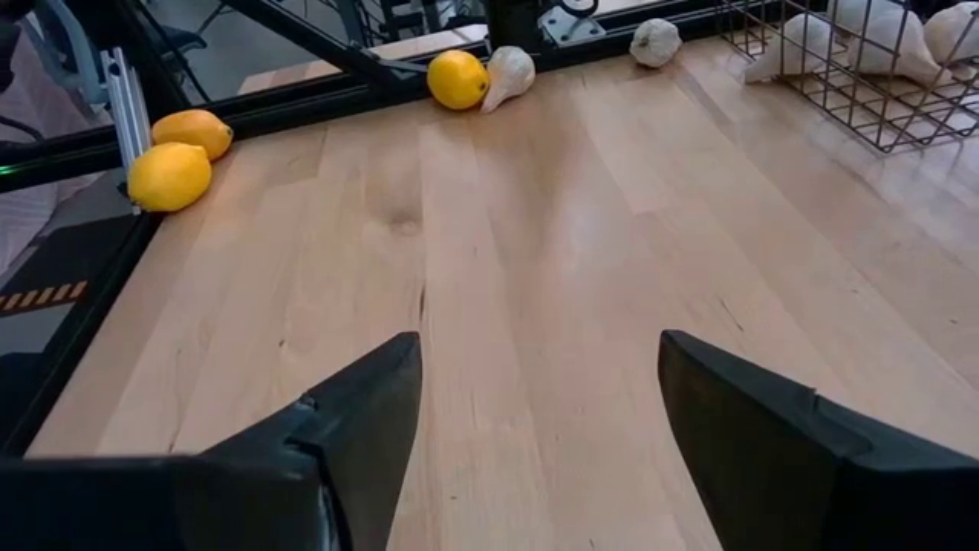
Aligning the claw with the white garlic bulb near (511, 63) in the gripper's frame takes 1 centimetre right and 8 centimetres up.
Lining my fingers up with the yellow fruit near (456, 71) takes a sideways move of 4 centimetres left.
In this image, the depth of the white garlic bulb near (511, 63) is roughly 45 centimetres.
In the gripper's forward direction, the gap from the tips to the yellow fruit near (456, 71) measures 39 centimetres.
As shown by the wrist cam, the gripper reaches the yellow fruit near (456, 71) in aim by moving up.
